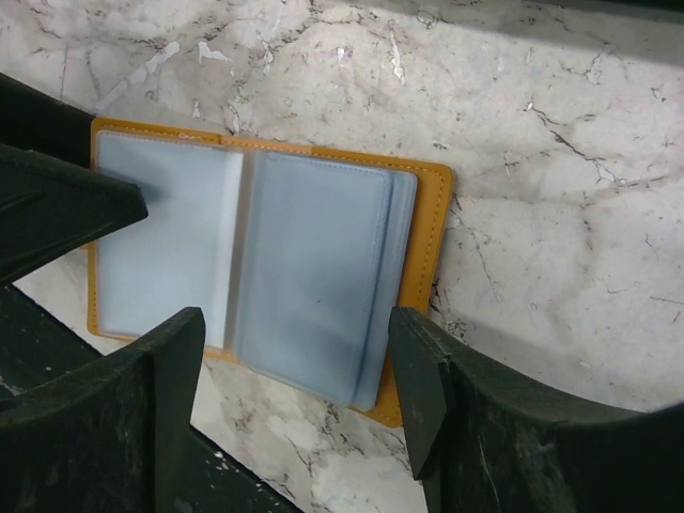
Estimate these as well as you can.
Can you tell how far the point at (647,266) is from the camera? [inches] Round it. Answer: 6
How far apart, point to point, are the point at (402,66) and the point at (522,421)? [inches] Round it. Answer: 6
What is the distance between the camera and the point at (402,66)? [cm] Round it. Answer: 17
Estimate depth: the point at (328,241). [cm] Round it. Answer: 18
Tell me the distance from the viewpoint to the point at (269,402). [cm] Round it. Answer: 22
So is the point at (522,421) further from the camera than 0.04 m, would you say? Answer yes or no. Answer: yes
